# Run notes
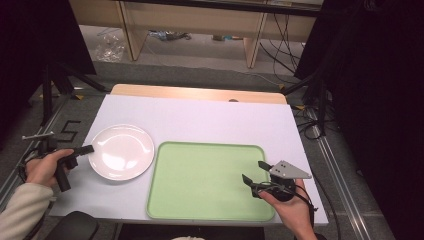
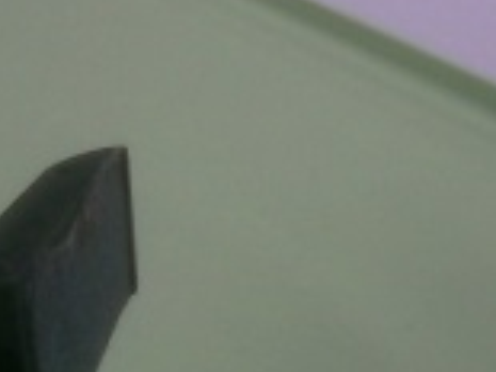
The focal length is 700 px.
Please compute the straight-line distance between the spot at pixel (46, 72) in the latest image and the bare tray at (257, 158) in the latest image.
I'd say 4.1 in.
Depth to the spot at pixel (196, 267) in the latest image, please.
Somewhere near 9.1 in.
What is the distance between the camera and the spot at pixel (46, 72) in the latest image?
The spot at pixel (46, 72) in the latest image sits about 11.7 in away.
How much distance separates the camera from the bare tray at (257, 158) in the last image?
Its depth is about 10.3 in.
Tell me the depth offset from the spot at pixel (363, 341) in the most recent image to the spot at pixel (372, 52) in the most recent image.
About 3.2 in.
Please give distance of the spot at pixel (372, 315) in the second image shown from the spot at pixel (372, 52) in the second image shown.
It comes to 4.9 in.
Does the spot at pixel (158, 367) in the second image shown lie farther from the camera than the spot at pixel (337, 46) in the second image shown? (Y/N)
N
